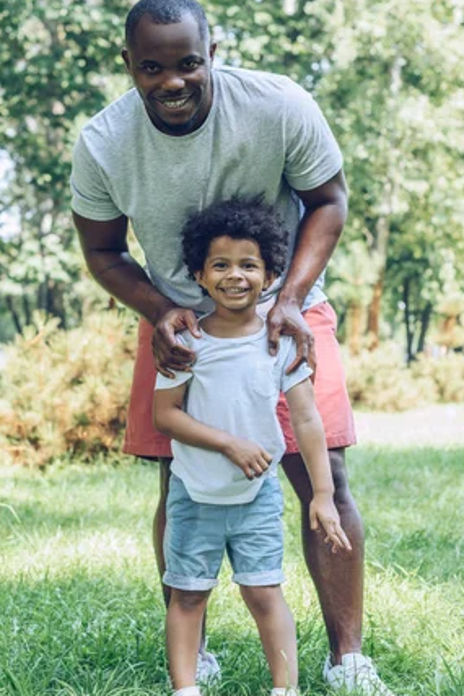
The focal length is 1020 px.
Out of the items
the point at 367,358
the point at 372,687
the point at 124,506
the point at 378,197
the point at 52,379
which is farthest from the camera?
the point at 378,197

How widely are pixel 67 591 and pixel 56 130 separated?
15949 mm

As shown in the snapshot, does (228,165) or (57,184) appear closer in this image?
(228,165)

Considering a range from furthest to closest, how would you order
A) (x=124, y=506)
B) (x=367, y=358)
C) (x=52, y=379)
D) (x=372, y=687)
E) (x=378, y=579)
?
(x=367, y=358), (x=52, y=379), (x=124, y=506), (x=378, y=579), (x=372, y=687)

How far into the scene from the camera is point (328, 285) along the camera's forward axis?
21.5 metres

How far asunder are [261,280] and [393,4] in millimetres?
14383

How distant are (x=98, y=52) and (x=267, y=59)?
9.46 feet

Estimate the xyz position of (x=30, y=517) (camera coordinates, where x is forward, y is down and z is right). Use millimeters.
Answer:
(5610, 931, -1105)

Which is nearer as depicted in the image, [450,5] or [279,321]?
[279,321]

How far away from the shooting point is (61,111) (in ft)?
60.8

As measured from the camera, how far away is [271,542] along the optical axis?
289 cm

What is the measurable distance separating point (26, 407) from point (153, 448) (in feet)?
16.5

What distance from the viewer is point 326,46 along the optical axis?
59.0 feet

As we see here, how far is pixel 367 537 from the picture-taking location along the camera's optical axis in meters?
5.07

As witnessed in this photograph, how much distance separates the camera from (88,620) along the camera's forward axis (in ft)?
11.7

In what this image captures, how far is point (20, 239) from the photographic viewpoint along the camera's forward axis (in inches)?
709

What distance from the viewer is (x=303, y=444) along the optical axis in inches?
113

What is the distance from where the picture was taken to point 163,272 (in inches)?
125

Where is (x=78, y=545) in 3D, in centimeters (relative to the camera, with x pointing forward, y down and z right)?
(483, 93, -72)

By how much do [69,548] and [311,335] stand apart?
232 centimetres

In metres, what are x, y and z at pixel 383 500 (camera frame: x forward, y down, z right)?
(6.27, 0.93, 0.93)

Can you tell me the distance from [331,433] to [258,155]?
0.86 m

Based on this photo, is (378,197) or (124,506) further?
(378,197)
